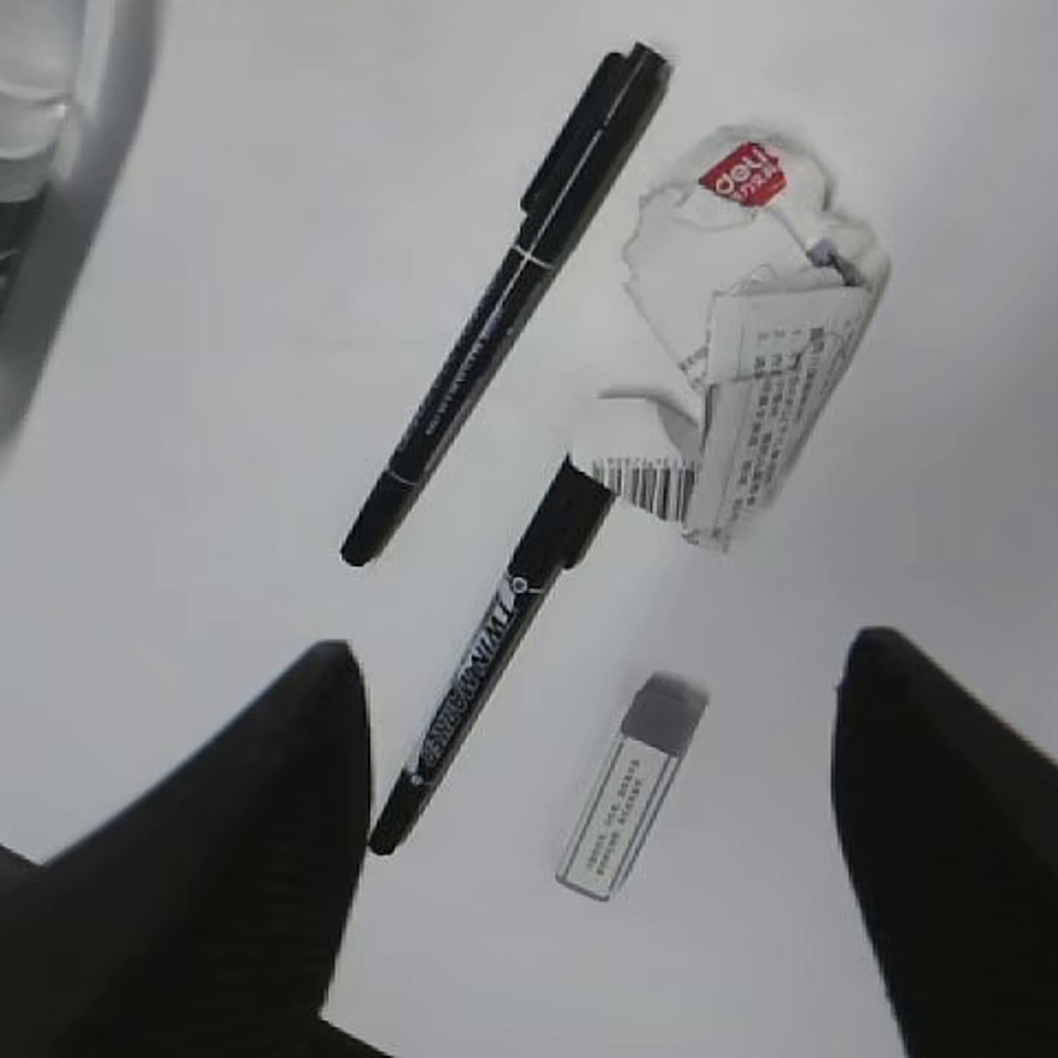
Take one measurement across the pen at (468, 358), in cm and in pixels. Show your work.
Real size ≈ 13.9 cm
Opposite edges: (349, 562), (649, 51)
Size in the image = √((649 - 349)² + (562 - 51)²) = 593 px
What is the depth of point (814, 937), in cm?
28.0
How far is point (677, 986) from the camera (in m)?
0.292
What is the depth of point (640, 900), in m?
0.287
